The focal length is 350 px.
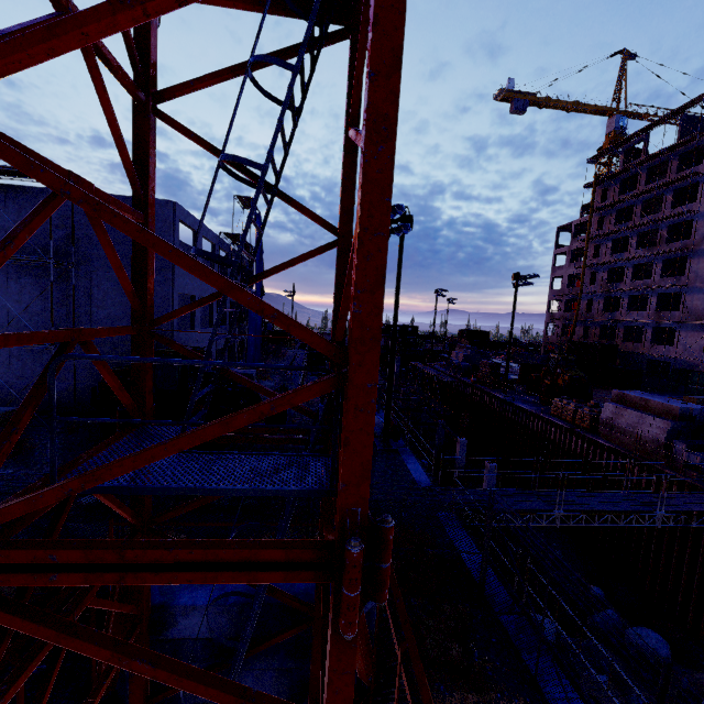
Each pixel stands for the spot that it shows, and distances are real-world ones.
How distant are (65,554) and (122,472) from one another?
1.92ft

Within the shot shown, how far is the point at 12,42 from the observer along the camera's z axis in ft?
5.69

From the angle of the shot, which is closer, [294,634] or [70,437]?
[294,634]

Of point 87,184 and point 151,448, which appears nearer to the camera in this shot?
point 151,448

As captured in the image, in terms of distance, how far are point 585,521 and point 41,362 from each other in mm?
32482

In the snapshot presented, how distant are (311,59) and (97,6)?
259 centimetres

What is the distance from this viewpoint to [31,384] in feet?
61.6

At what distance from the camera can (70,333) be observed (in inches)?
113

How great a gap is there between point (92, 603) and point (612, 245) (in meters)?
63.3

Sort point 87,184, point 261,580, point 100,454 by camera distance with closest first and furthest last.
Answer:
point 261,580 → point 87,184 → point 100,454

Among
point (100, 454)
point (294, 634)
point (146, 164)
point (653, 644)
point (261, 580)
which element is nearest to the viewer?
point (261, 580)

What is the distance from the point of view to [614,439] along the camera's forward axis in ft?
67.5

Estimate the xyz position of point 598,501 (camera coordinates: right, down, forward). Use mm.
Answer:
(9400, 5673, 13398)

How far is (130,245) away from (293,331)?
2076 cm

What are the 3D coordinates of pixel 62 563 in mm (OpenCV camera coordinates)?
(-1722, 1258, 2092)

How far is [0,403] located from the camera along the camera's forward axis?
18703mm

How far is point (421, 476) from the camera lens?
14500mm

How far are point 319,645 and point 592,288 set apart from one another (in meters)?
61.8

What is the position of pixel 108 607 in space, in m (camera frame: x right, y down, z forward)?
(-2.57, 2.70, 3.71)

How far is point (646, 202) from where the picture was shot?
4722cm

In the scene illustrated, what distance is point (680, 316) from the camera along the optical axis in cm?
3981

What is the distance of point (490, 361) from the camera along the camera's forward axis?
37.2 metres
